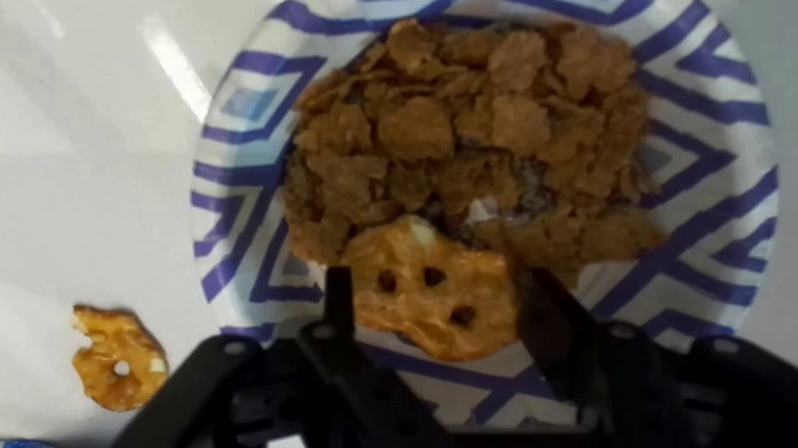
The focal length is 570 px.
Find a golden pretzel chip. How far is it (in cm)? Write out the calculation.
Pixel: (416, 318)
Edge pixels: (344, 253), (514, 326)
Apparent span = √((514 − 344)² + (326 − 253)²) = 185 px
Real span ≈ 5.4 cm
Distance = focal length × real span ÷ apparent span = 570 × 5.4 ÷ 185 = 16.6 cm
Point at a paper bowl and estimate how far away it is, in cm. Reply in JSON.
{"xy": [249, 105], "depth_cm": 14.5}
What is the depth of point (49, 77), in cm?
17.8
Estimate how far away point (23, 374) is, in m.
0.21
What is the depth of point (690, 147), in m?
0.15
